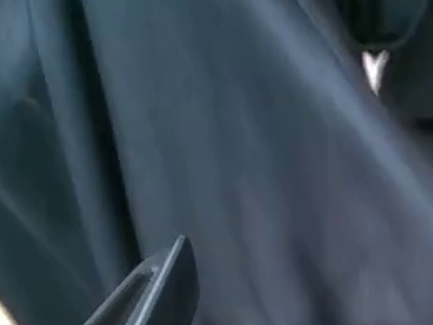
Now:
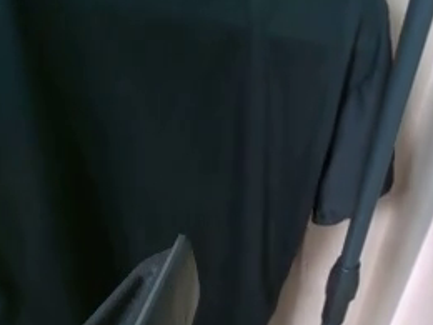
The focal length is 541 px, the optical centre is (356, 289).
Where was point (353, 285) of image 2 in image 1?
out of view
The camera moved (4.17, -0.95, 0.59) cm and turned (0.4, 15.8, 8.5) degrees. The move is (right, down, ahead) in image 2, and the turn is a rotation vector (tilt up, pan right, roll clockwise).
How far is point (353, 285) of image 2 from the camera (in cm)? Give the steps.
In image 1: out of view, so can't triangulate
Estimated depth ≈ 56.9 cm
